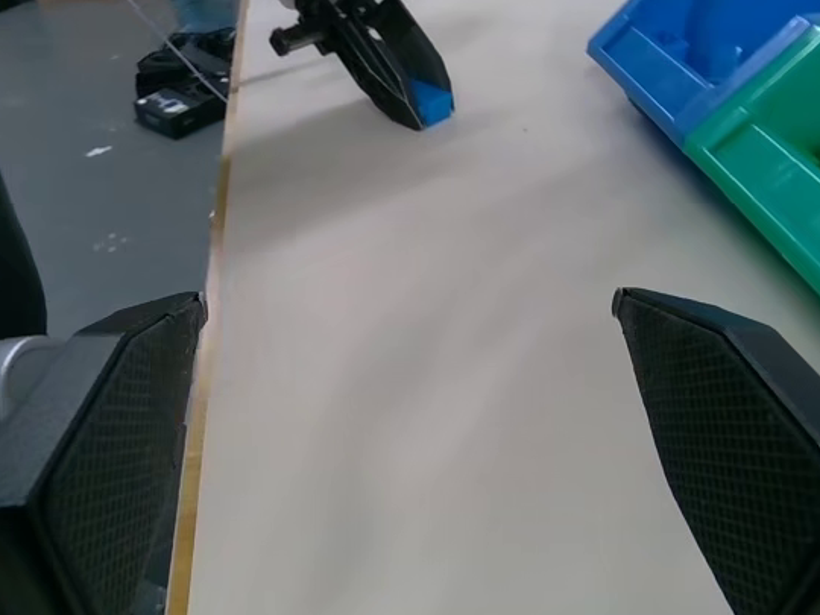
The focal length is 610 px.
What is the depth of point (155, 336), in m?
0.079
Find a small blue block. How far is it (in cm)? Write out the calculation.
Position in the image: (435, 102)
Opposite edges: (430, 85), (441, 121)
Size in the image = sqrt((441 - 430)^2 + (121 - 85)^2) = 38 px
True size ≈ 2.1 cm
Depth = focal length * true size / size in the image = 610 * 2.1 / 38 = 33.7 cm
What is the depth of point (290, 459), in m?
0.181
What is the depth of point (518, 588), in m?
0.149
